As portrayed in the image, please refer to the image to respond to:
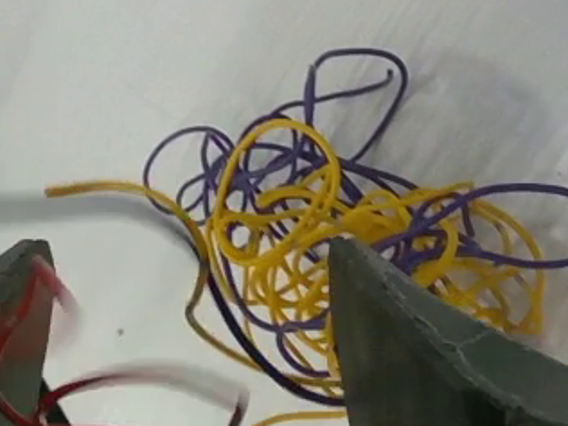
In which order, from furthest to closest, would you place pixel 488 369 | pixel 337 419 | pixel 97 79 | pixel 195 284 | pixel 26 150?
pixel 26 150
pixel 97 79
pixel 195 284
pixel 337 419
pixel 488 369

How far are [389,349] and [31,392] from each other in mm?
61

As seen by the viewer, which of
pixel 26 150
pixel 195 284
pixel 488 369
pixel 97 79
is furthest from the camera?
pixel 26 150

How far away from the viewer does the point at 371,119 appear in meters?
0.24

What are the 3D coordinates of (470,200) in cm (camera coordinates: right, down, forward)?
(4.9, -0.4, 21.4)

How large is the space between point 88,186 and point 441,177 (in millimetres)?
154

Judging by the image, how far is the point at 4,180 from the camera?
0.35 meters

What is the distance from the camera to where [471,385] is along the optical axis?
0.271ft

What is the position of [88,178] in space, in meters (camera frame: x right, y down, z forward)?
(-0.082, -0.014, 0.317)

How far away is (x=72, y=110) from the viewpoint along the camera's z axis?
1.072ft

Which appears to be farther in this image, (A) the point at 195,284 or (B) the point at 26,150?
(B) the point at 26,150

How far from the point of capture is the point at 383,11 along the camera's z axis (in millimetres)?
242

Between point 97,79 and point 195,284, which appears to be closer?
point 195,284

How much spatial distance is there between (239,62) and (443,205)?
0.10 m

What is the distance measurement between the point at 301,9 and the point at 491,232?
100 mm

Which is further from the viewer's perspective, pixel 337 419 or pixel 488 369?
pixel 337 419

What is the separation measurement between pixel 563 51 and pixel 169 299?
154 millimetres

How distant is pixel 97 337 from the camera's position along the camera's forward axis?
30.3 centimetres

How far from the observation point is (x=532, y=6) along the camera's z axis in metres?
0.22

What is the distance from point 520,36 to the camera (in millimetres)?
217

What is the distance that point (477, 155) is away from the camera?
0.22 metres

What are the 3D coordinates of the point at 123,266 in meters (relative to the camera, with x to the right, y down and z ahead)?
(-0.063, 0.021, 0.299)
